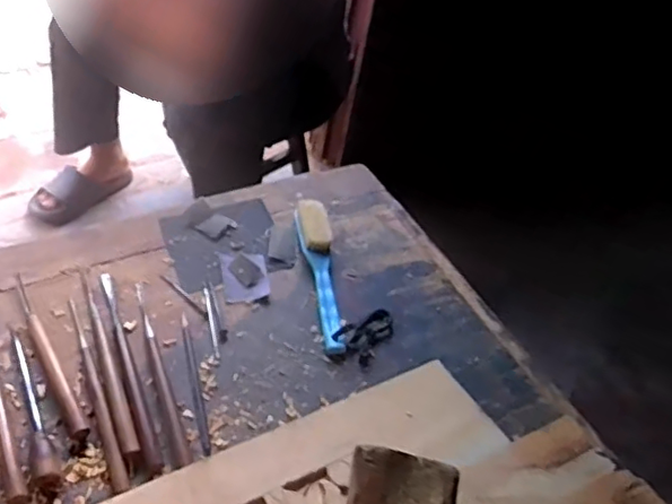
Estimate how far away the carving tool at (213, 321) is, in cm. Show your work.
Edges: (207, 286), (218, 357)
True size parallel to the image plane: about 8.2 cm
Apparent size = sqrt((218 - 207)^2 + (357 - 286)^2) = 72 px
Focal length: about 650 px
Distance from the camera = focal length * true size / apparent size = 650 * 8.2 / 72 = 74.0 cm
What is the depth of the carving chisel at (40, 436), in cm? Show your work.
Edges: (16, 332), (44, 495)
True size parallel to the image plane: about 16.5 cm
Apparent size = sqrt((44 - 16)^2 + (495 - 332)^2) = 165 px
Distance from the camera = focal length * true size / apparent size = 650 * 16.5 / 165 = 65.0 cm
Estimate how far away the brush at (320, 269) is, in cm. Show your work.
Edges: (307, 198), (339, 358)
True size parallel to the image plane: about 19.5 cm
Apparent size = sqrt((339 - 307)^2 + (358 - 198)^2) = 163 px
Distance from the camera = focal length * true size / apparent size = 650 * 19.5 / 163 = 77.8 cm
